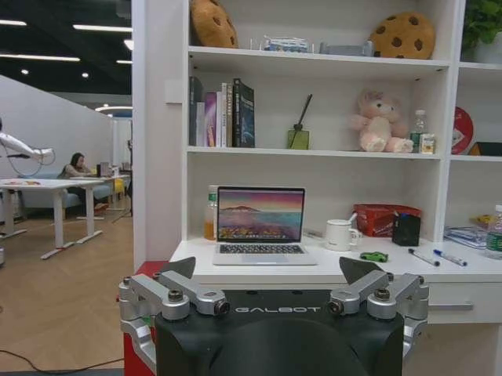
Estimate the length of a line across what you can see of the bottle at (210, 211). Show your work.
Real size ~ 20.0 cm
Edges: (209, 239), (212, 186)
Apparent size = sqrt((212 - 209)**2 + (239 - 186)**2) = 53 px
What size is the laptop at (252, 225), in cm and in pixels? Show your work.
Real size ~ 29.6 cm
Edges: (216, 225), (301, 227)
Apparent size = sqrt((301 - 216)**2 + (227 - 225)**2) = 85 px
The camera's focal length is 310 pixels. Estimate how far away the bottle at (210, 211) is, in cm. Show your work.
Depth = focal length * real size / apparent size = 310 * 20.0 / 53 = 117.0 cm
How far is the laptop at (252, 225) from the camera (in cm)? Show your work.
Depth = focal length * real size / apparent size = 310 * 29.6 / 85 = 108.0 cm
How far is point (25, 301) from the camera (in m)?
2.227
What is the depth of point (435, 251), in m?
1.052
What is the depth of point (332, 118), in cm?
136.8
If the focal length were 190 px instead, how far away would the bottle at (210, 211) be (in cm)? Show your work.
Depth = focal length * real size / apparent size = 190 * 20.0 / 53 = 71.7 cm
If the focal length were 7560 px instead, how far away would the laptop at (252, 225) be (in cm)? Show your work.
Depth = focal length * real size / apparent size = 7560 * 29.6 / 85 = 2632.7 cm
